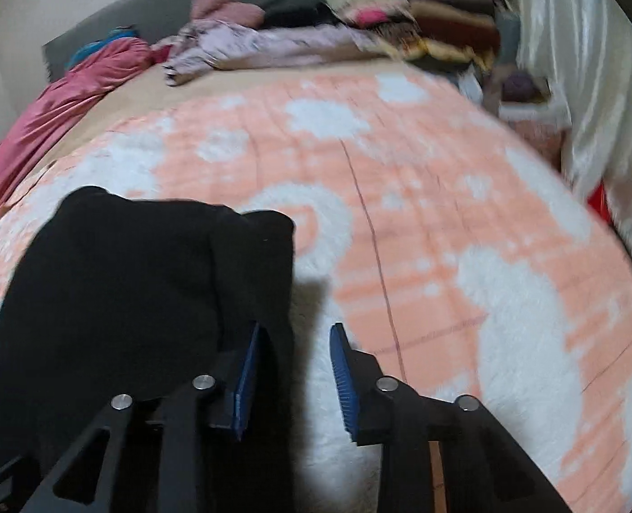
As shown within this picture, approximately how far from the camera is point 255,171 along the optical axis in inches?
9.41

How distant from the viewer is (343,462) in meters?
0.095

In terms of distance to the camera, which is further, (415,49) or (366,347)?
(415,49)

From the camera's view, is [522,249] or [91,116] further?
[91,116]

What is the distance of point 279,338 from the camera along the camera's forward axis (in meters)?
0.119

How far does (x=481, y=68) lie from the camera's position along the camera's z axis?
3.222 ft

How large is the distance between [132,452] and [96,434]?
0.039ft

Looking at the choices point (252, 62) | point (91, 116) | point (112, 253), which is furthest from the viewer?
point (91, 116)

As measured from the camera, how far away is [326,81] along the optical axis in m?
0.413

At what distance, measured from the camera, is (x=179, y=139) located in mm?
303

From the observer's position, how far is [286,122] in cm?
30.3

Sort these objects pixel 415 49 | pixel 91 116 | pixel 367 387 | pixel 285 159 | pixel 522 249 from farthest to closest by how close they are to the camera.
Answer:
pixel 415 49, pixel 91 116, pixel 285 159, pixel 522 249, pixel 367 387

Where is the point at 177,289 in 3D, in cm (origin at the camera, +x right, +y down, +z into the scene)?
(-6.8, 1.6, 12.2)

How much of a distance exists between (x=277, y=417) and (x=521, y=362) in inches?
5.31

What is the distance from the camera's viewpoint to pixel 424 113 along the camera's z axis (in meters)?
0.311

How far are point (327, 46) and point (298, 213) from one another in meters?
0.529

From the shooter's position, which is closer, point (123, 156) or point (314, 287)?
point (314, 287)

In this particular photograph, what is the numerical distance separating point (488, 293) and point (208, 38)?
3.003 ft

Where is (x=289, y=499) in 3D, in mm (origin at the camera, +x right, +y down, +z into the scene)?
(-9, 103, 83)

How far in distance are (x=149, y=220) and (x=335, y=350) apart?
11.8 cm

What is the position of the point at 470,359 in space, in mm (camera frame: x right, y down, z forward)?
(83, 53, 122)

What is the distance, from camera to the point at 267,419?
0.098 meters

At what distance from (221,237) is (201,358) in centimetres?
5.9
